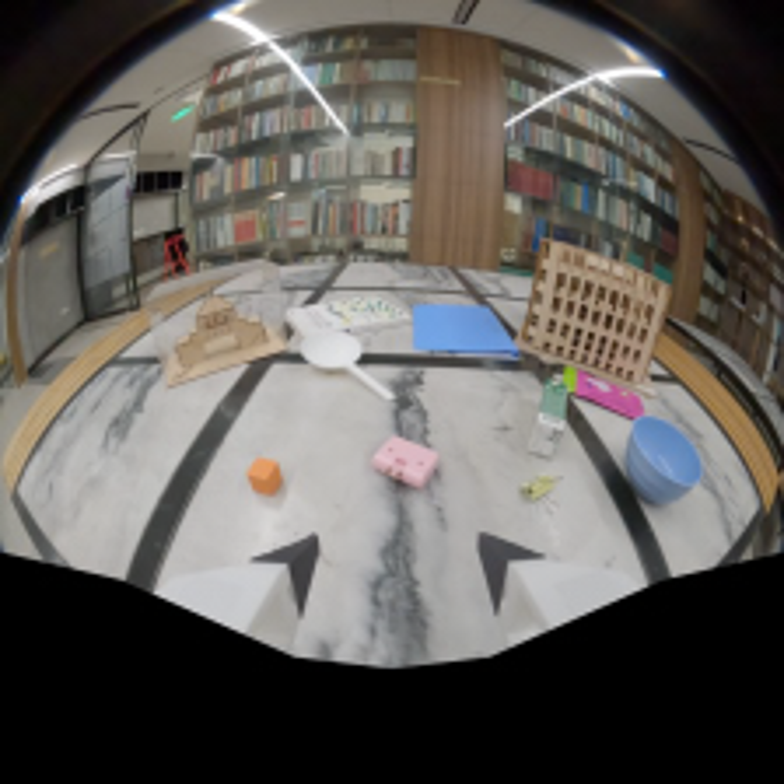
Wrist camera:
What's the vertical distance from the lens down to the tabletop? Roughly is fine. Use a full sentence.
The lens's height over the tabletop is 27 centimeters.
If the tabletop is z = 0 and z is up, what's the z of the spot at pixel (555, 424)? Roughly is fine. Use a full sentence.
The spot at pixel (555, 424) is 5 centimeters above the tabletop.
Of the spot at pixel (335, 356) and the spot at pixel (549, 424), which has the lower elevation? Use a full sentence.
Of the spot at pixel (335, 356) and the spot at pixel (549, 424), the spot at pixel (335, 356) is lower.
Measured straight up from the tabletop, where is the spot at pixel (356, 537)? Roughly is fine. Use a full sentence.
Relative to the tabletop, the height of the spot at pixel (356, 537) is 0 centimeters.
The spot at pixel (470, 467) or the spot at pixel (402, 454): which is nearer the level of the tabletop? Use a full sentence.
The one that's lower is the spot at pixel (470, 467).
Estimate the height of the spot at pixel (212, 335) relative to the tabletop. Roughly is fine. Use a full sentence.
Measured up from the tabletop, the spot at pixel (212, 335) is at 6 centimeters.
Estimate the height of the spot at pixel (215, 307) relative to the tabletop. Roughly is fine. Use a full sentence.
Relative to the tabletop, the height of the spot at pixel (215, 307) is 12 centimeters.
